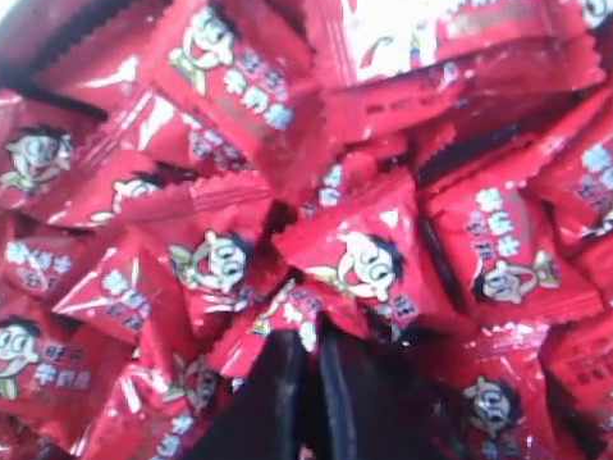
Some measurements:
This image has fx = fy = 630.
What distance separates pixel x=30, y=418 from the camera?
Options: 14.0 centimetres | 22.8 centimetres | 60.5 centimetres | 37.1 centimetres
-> 14.0 centimetres
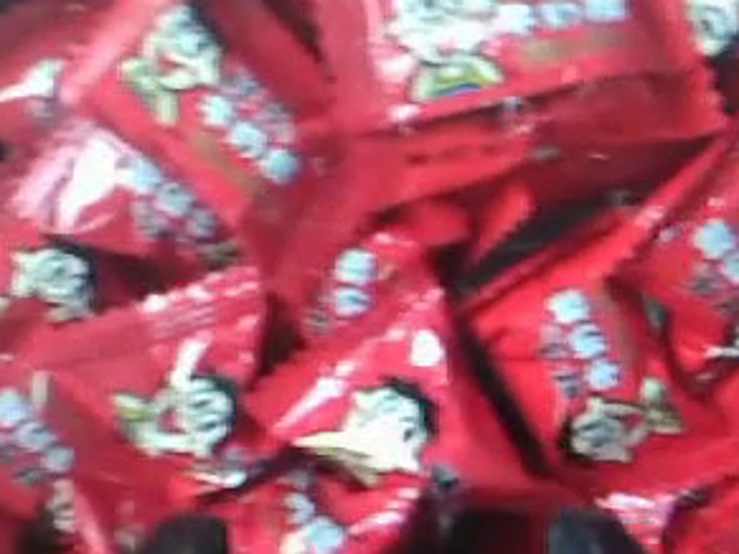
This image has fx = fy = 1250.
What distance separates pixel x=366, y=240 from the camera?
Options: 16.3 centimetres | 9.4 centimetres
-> 16.3 centimetres
